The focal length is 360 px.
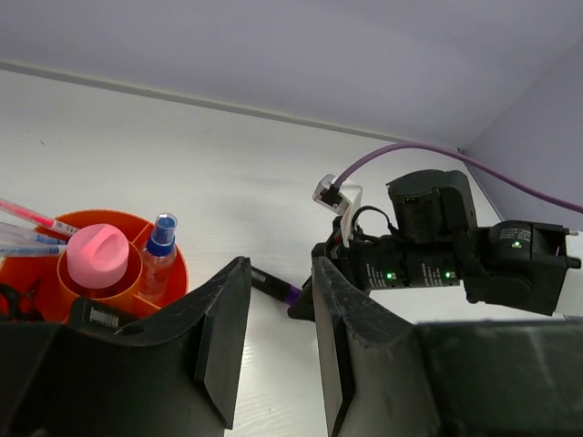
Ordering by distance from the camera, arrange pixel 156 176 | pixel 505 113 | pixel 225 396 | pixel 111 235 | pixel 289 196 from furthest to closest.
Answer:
1. pixel 505 113
2. pixel 289 196
3. pixel 156 176
4. pixel 111 235
5. pixel 225 396

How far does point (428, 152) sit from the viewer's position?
2.947ft

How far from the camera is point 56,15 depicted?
0.52m

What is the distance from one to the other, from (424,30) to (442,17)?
0.119ft

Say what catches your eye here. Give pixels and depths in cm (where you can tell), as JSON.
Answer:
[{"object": "holder", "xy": [174, 266], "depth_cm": 36.1}, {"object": "clear blue-capped bottle", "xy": [161, 244]}, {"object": "pink-capped bottle", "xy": [94, 256], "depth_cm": 25.4}]

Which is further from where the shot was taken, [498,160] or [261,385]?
[498,160]

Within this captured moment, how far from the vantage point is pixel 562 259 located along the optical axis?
0.947ft

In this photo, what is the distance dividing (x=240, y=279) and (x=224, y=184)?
44.1 centimetres

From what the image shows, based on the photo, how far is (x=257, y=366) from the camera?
0.41 meters

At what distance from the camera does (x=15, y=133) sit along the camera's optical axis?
45.8 centimetres

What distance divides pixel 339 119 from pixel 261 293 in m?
0.50

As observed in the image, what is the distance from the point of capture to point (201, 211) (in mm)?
506

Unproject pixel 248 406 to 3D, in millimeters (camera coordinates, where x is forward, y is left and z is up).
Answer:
(381, 49, -197)

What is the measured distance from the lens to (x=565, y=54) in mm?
804

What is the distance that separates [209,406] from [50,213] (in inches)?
16.90

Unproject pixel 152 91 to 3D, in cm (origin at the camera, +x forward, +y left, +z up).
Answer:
(63.4, 25.3, 23.7)

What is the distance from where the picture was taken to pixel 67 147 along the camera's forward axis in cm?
47.8

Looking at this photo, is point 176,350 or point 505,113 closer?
point 176,350
